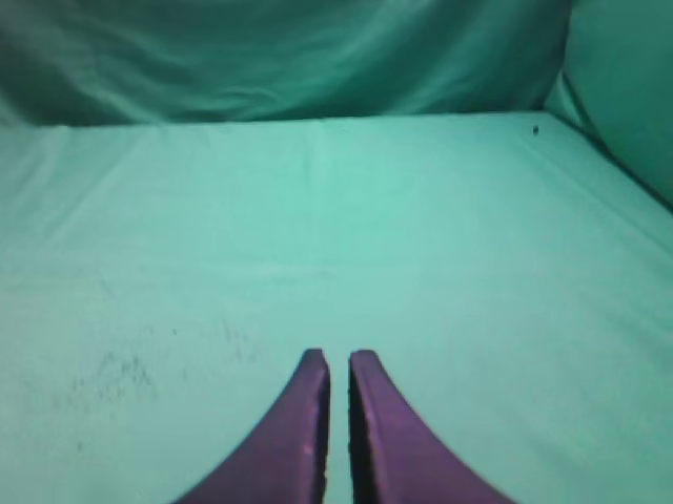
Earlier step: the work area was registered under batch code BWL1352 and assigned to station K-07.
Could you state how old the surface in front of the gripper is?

Its age cannot be determined.

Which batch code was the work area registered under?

The work area was registered under batch code BWL1352.

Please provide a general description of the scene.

The photo shows a broad, empty green surface with faint crease-like lines and a patch of small dark marks towards the left. Darker green upright panels or drapes border it at the back and on the right. Two gripper fingers extend into view from the bottom edge.

Quick one: how much further out is the point at (374, 86) than the point at (106, 372) (centimeters)? Just the number.

37.4

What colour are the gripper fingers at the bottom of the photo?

The gripper fingers are dark purple.

